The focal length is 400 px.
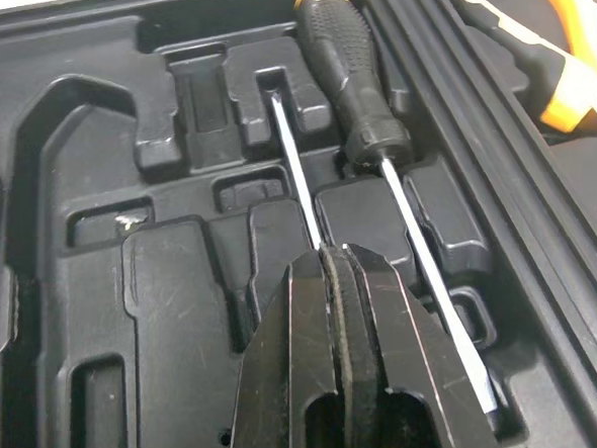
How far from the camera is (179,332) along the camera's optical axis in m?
0.101

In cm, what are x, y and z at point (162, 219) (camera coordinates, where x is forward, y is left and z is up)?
(12.5, 4.2, 0.1)

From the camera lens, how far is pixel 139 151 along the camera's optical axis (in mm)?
127

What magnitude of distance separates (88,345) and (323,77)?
0.107 metres

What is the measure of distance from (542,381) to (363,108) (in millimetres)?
88

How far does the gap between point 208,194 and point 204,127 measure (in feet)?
0.093

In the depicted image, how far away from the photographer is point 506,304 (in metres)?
0.100

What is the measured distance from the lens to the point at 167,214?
126mm

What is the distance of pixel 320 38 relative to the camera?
5.47 inches

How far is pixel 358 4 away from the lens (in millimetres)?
154

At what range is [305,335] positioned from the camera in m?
0.063

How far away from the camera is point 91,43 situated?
148mm

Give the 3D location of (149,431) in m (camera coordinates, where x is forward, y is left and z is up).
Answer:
(0.092, 0.034, -0.048)

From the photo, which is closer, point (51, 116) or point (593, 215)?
point (593, 215)

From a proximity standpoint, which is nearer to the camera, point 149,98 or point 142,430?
point 142,430

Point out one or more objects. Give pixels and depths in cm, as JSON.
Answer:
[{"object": "black-handled screwdriver", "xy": [353, 69], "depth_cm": 13.1}]

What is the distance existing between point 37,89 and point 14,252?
0.062 meters
